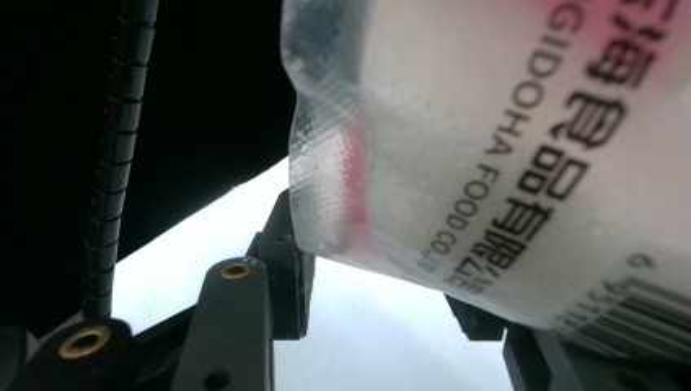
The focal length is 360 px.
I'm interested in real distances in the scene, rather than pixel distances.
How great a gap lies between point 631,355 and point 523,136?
1.60 inches

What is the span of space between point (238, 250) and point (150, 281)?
3.65 inches

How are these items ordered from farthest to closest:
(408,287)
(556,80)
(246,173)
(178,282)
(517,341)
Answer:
(246,173) → (178,282) → (408,287) → (517,341) → (556,80)

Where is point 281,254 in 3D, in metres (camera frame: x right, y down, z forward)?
(-0.014, 0.013, 0.080)

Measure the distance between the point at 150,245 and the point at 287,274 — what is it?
1.200 ft

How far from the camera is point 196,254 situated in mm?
355

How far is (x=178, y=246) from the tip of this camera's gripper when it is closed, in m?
0.321

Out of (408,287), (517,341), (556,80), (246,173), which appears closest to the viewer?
(556,80)

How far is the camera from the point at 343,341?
252 mm

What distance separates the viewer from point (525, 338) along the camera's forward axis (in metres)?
0.066

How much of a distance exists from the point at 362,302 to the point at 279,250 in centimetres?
20.5

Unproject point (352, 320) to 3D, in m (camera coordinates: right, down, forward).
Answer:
(0.006, 0.093, 0.262)

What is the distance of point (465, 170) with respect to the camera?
50mm

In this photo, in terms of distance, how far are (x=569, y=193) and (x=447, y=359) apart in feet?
0.693

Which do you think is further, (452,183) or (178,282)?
(178,282)

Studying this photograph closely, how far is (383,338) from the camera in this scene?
0.247 m

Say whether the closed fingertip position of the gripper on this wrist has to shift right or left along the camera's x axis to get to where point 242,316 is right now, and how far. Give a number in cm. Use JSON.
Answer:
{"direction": "left", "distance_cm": 2.6}

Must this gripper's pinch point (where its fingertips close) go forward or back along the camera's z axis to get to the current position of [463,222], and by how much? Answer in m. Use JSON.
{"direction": "back", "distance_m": 0.058}

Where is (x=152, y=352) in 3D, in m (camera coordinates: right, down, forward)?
(-0.034, 0.028, 0.062)

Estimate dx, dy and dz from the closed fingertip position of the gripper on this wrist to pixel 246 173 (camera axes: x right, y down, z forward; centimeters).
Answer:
(-13.0, -3.3, 32.8)

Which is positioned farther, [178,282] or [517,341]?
[178,282]

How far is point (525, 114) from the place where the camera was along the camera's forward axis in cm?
4.5

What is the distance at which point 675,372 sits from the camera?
0.176ft

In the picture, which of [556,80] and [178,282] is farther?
[178,282]

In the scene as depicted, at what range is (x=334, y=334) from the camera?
25.8 centimetres

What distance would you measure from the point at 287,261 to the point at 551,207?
0.053m

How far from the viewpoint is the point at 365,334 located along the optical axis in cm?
25.2
